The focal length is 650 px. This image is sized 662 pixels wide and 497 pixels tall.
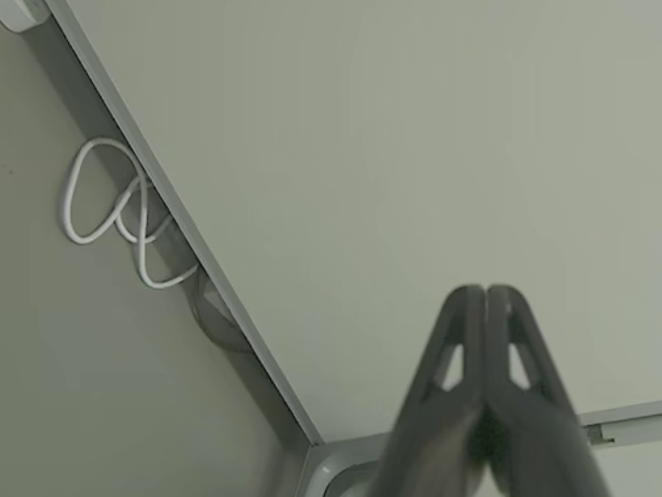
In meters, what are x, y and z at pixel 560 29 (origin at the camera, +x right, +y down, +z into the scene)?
(0.223, -0.219, 0.605)

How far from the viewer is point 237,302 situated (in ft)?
2.932

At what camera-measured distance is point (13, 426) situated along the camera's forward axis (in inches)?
26.40

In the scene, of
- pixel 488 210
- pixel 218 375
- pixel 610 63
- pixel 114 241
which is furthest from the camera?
pixel 218 375

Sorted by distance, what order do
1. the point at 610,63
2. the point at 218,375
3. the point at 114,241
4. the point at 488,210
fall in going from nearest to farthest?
the point at 610,63 < the point at 488,210 < the point at 114,241 < the point at 218,375

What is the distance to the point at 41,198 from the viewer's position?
76.0 centimetres

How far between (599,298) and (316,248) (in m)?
0.357

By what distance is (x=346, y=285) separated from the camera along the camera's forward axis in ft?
2.750

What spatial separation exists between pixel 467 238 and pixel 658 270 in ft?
0.780

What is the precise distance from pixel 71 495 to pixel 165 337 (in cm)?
22.5

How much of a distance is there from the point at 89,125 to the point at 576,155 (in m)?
0.570

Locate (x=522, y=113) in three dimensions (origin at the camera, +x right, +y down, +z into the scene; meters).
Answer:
(0.200, -0.145, 0.659)

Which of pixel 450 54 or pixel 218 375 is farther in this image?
pixel 218 375

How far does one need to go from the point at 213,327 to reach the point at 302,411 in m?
0.176

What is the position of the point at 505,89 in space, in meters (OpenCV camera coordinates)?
(0.179, -0.167, 0.651)

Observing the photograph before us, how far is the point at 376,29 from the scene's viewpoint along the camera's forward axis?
65.8 centimetres

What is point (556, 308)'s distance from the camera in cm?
77.6

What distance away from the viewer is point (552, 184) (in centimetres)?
69.1

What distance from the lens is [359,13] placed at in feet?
2.149

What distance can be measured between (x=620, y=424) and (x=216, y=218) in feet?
2.025

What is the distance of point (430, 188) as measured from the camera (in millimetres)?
734

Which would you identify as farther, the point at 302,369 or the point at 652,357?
the point at 302,369
